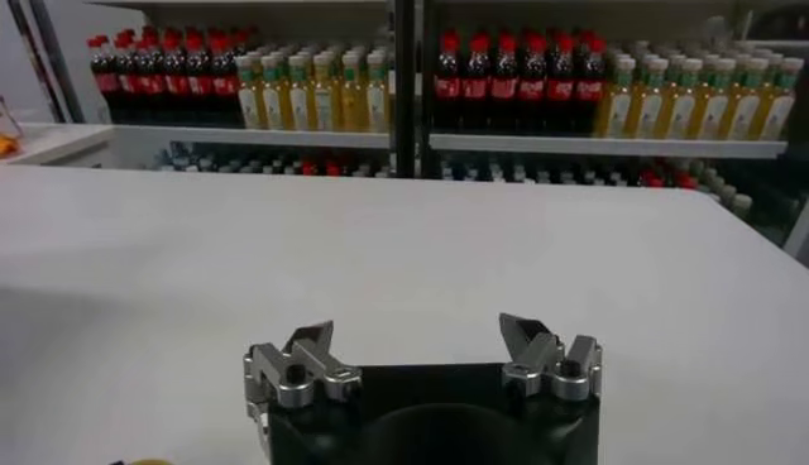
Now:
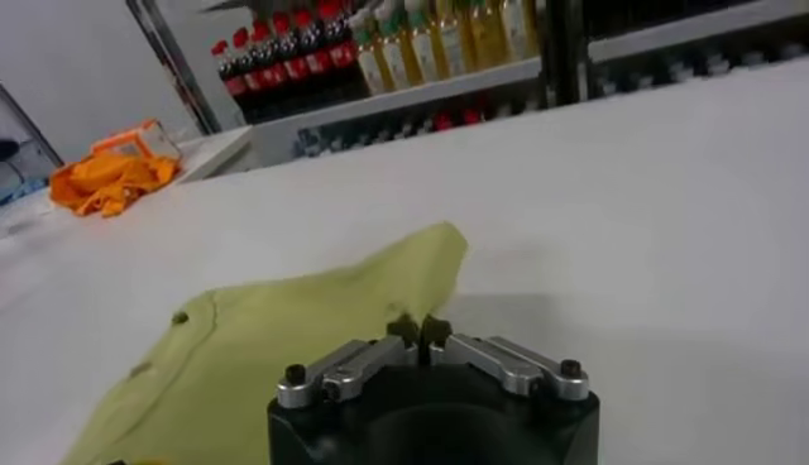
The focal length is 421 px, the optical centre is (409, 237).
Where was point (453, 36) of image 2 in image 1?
[325, 98]
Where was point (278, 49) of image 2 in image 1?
[162, 62]
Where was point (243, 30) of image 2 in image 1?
[129, 33]
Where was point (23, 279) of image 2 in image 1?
out of view
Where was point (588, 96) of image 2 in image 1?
[421, 174]
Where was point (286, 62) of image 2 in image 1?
[167, 76]
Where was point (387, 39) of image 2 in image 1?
[269, 84]
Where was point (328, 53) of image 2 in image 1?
[211, 80]
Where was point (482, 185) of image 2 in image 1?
[284, 221]
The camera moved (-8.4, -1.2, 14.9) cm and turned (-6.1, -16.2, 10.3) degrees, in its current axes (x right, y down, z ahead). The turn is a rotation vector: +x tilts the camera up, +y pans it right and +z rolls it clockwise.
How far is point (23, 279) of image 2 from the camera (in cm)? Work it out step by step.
Match in image 1: out of view, so can't triangulate
Depth by eye ≈ 61.2 cm
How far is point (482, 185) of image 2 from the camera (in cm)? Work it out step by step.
Match in image 1: (284, 221)
Lens distortion: small
With the camera's turn undone = (284, 221) rotated by (6.1, 16.2, -10.3) degrees = (401, 189)
Disparity in x = 401 - 482 = -81 px
Pixels from centre = 401 - 409 = -8 px
Depth = (focal length * move right - pixels from centre * move ahead) / disparity = (421 * (-8.4) - (-8) * 14.9) / (-81) = (-3536.4 - (-119.2)) / (-81) = -3417.2 / (-81) = 42.2 cm
